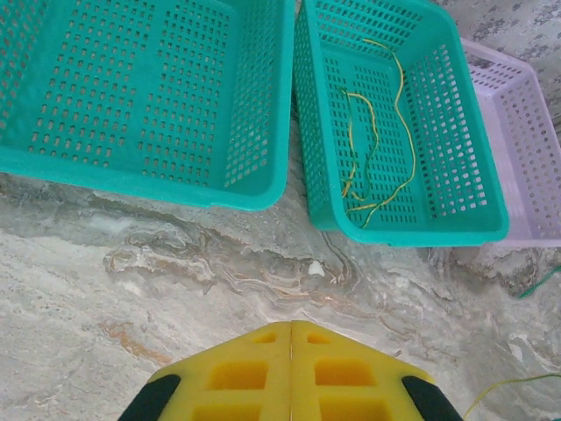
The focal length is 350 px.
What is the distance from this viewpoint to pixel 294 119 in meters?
0.453

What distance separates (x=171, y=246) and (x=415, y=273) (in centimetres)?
32.6

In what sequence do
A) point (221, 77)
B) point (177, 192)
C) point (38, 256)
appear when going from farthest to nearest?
point (221, 77) > point (38, 256) > point (177, 192)

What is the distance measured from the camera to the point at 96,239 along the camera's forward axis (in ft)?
1.044

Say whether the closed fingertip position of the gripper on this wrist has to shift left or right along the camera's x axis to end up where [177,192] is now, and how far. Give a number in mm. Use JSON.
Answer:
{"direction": "left", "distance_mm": 81}

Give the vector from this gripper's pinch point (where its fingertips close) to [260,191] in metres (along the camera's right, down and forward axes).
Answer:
(-0.022, -0.051, 0.200)

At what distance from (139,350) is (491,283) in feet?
1.670

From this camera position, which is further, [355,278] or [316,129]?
[355,278]

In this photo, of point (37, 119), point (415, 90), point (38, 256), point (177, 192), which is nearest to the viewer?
point (177, 192)

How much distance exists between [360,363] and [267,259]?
1.052 ft

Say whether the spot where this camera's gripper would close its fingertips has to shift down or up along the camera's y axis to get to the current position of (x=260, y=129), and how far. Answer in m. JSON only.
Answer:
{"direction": "up", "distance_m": 0.115}

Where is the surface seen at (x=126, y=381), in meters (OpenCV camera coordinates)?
(-0.138, 0.148, 0.298)

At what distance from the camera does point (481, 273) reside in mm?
534

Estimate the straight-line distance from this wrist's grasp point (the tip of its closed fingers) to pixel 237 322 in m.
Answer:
0.276

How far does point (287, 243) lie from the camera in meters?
0.403

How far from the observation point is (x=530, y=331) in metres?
0.545

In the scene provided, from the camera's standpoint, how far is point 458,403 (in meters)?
0.444

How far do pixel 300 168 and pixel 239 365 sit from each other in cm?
37.9

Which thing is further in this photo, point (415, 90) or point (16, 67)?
point (415, 90)

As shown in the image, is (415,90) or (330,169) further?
(415,90)

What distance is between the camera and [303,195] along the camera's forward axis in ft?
1.413

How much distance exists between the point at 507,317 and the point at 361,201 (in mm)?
309

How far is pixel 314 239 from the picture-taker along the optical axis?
41.9 cm

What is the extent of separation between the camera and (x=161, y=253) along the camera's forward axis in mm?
340

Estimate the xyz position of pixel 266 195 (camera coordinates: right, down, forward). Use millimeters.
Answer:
(-15, -13, 287)

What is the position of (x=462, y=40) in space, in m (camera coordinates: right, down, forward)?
(0.287, -0.275, 0.549)
